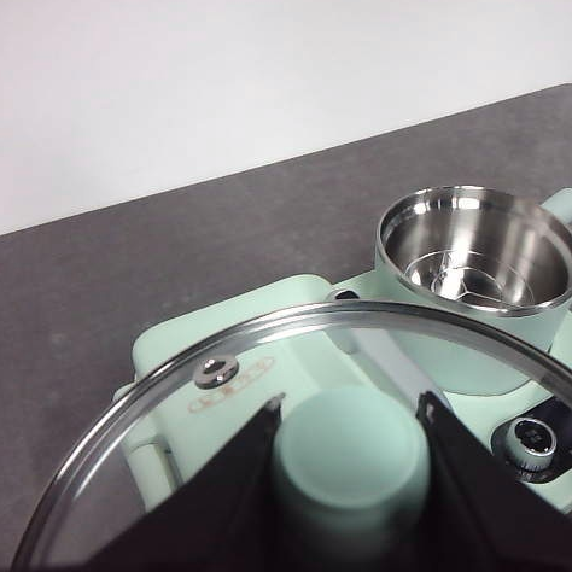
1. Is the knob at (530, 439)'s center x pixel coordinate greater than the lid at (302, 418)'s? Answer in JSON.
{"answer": "yes"}
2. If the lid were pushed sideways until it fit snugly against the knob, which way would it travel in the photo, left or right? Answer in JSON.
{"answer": "right"}
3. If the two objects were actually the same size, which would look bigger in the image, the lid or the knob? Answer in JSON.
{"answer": "the lid"}
